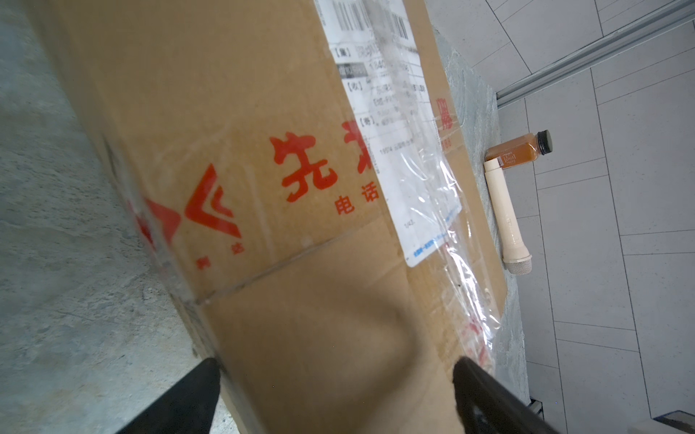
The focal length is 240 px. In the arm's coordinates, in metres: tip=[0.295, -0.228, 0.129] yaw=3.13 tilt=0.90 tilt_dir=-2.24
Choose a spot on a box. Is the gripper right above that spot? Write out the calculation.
Box: at (263, 169)
Going straight down, the gripper lands at: (333, 371)
Gap right in the picture ≈ -0.036 m
Gap up in the picture ≈ 0.065 m
Picture right, in the arm's axes = (cos(yaw), sin(yaw)) = (cos(3.13), sin(3.13)) = (-1.000, 0.012)
Picture up, in the arm's axes = (-sin(yaw), cos(yaw)) = (-0.012, -1.000)
Move = gap right × picture right + gap up × picture up = -0.036 × (-1.000, 0.012) + 0.065 × (-0.012, -1.000) = (0.035, -0.065) m
Target = tip + move = (0.295, -0.228) + (0.035, -0.065) = (0.330, -0.293) m
Distance to move = √(0.035² + (-0.065)²) = 0.074 m
Lined up (within 0.02 m)? 0.074 ≥ 0.02, so no
